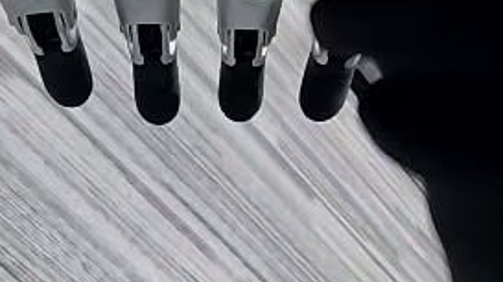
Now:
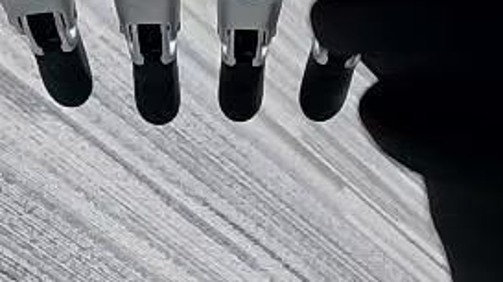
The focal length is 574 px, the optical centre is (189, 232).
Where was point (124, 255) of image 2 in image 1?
[77, 224]
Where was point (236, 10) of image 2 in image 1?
on the gripper
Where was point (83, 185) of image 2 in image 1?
[44, 150]
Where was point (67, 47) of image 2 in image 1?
on the gripper
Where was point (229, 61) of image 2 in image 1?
on the gripper
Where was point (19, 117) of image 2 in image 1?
out of view
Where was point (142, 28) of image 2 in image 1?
on the gripper
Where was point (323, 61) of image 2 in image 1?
on the gripper
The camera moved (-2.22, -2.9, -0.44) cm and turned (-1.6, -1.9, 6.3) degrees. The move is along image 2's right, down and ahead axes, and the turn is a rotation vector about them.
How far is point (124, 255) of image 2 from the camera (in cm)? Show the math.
Match in image 1: (77, 224)
Lens distortion: small
With the camera's turn undone = (77, 224) rotated by (1.6, 1.9, -6.3) degrees = (95, 219)
Shift in y = 219 - 255 = -36 px
Pixels from centre = 219 - 232 = -13 px
Depth = (focal length × move down - pixels from centre × move ahead) / shift = (574 × (-2.9) - (-13) × (-0.44)) / (-36) = (-1664.6 - 5.72) / (-36) = -1670.32 / (-36) = 46.4 cm
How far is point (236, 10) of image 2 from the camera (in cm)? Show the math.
Match in image 1: it moves with the camera, so can't triangulate
Depth ≈ 14.6 cm
